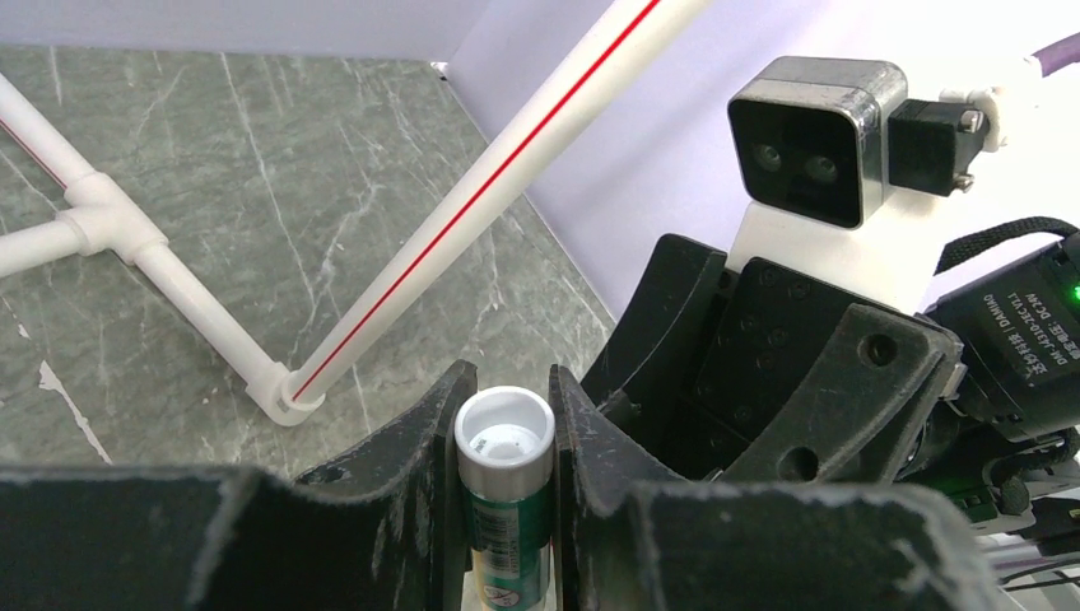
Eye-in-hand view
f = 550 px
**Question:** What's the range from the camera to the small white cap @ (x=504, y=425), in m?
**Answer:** 0.107 m

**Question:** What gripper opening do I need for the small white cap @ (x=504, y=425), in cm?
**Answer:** 1.8 cm

